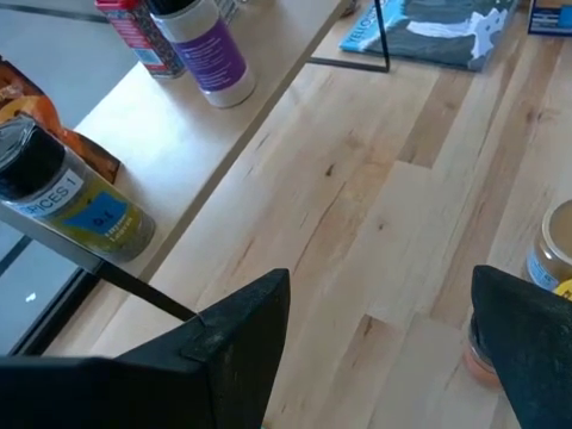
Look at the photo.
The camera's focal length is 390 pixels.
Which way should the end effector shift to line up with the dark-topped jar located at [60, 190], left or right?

Left.

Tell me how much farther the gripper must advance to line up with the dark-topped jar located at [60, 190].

11.3 centimeters.

